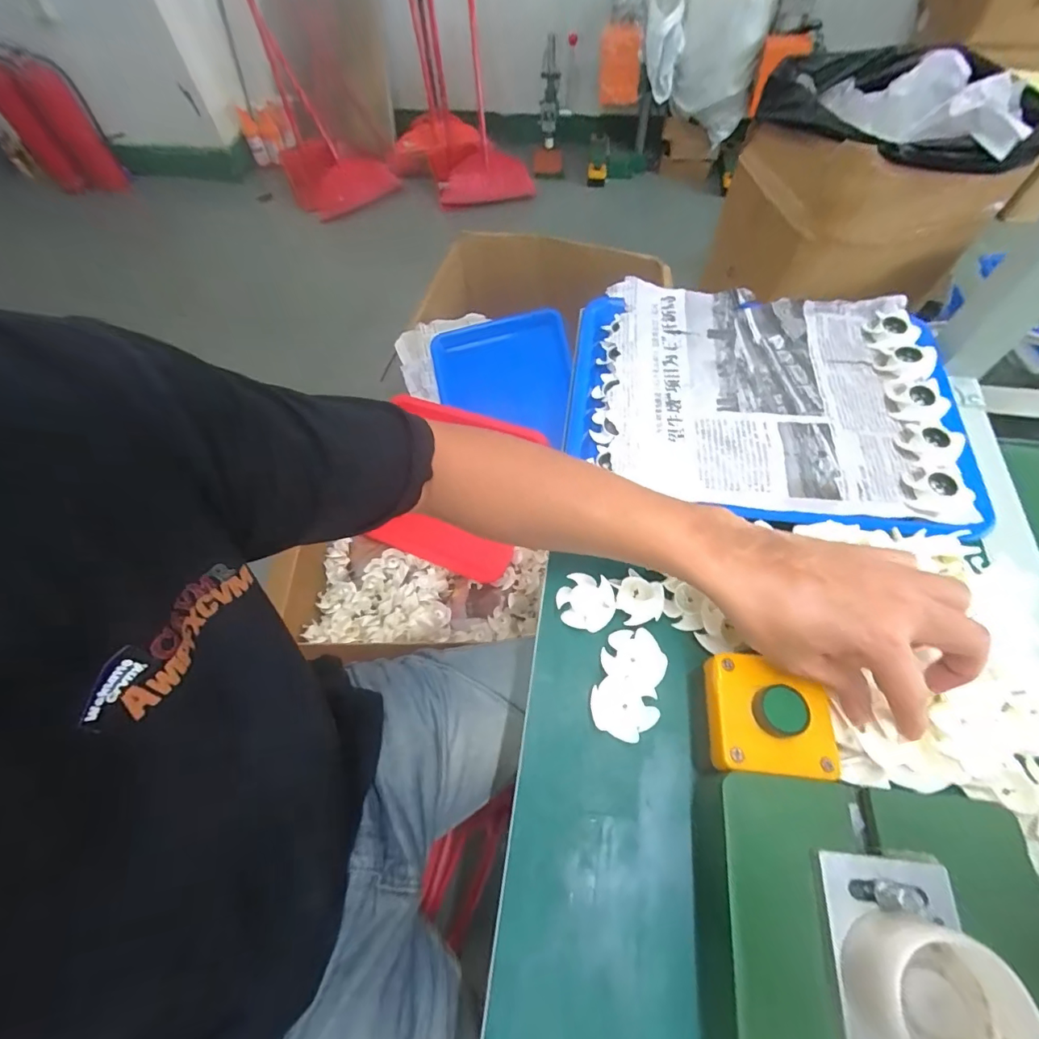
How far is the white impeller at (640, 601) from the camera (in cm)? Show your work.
Edge pixels: (632, 569), (632, 626)
True span ≈ 4.3 cm
Span in the image = 626 - 569 = 57 px
Focal length ≈ 490 px
Distance = focal length · true span / span in the image = 490 · 4.3 / 57 = 37.0 cm
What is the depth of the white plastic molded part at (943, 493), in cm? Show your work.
Edge pixels: (902, 493), (974, 493)
True span ≈ 5.6 cm
Span in the image = 974 - 902 = 72 px
Distance = focal length · true span / span in the image = 490 · 5.6 / 72 = 38.1 cm
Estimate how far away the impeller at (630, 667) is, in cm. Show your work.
Edge pixels: (643, 627), (643, 696)
True span ≈ 5.0 cm
Span in the image = 696 - 627 = 69 px
Distance = focal length · true span / span in the image = 490 · 5.0 / 69 = 35.5 cm
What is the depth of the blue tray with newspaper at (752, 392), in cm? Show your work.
Edge pixels: (564, 435), (979, 468)
True span ≈ 38.4 cm
Span in the image = √((979 - 564)² + (468 - 435)²) = 416 px
Distance = focal length · true span / span in the image = 490 · 38.4 / 416 = 45.2 cm
